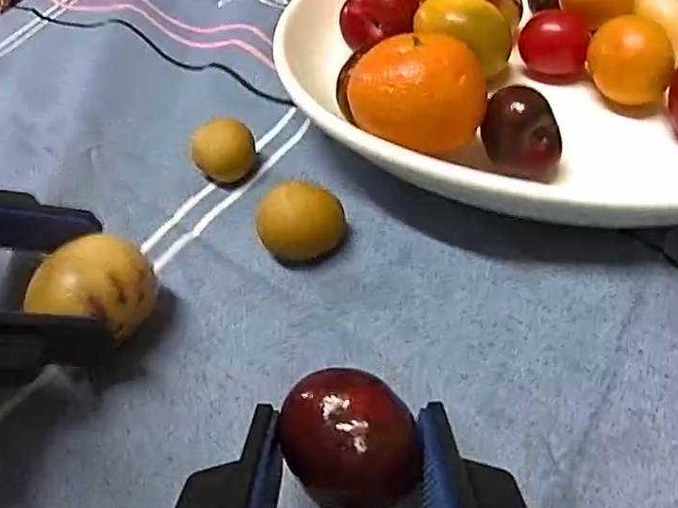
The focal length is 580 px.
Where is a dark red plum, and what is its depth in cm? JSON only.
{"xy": [352, 457], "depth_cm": 10.3}
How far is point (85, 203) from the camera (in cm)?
22.9
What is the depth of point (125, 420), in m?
0.16
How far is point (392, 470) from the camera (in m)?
0.10
